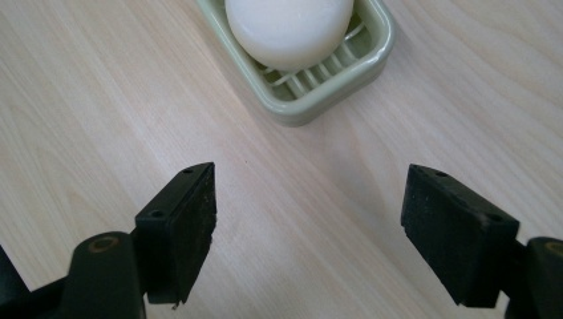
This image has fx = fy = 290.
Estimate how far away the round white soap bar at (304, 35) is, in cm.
14.6
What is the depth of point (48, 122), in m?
0.214
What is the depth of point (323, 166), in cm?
18.7
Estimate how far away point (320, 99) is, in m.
0.156
